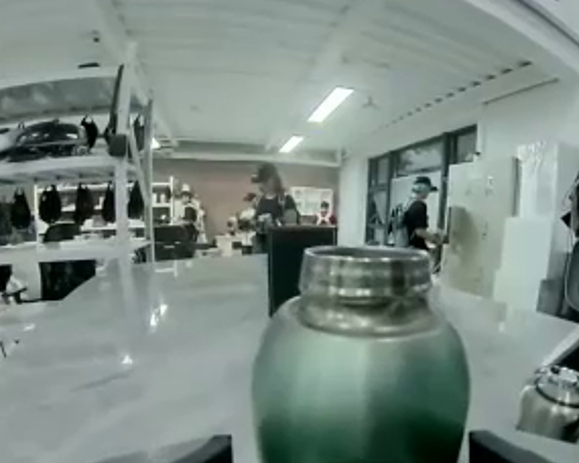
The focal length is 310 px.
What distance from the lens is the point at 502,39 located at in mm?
1889

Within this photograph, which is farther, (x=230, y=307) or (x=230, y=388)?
(x=230, y=307)

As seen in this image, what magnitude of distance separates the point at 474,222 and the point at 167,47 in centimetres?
366.9

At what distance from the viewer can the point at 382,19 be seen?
2392 mm

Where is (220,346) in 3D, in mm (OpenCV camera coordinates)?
(-76, 118, 310)

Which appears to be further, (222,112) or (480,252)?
(222,112)

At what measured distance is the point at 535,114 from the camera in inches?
100.47

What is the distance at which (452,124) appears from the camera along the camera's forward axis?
3.91 metres

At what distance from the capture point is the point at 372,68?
333.1cm

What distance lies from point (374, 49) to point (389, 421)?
3.54 meters

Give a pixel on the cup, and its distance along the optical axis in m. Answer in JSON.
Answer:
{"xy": [362, 429], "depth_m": 0.079}

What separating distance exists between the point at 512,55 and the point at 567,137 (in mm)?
986

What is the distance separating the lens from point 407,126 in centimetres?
489.5

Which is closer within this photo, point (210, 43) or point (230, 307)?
point (230, 307)

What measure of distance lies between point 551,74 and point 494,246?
69.48 inches

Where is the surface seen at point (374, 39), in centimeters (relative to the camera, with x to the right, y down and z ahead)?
(73.9, -188.6, 273.8)

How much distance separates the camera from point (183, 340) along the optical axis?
0.33m

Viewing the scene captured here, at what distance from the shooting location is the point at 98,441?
0.521 feet
